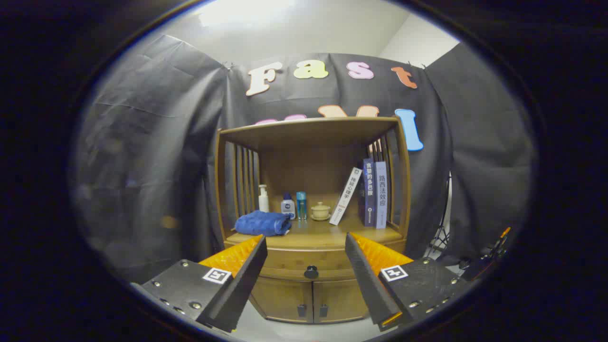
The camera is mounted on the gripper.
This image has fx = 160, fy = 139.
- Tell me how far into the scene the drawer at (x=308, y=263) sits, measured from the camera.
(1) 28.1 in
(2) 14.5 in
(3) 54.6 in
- 2
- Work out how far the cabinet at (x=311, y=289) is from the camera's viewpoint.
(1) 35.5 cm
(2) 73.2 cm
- 1
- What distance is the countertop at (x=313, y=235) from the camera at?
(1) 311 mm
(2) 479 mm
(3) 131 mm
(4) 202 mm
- 2
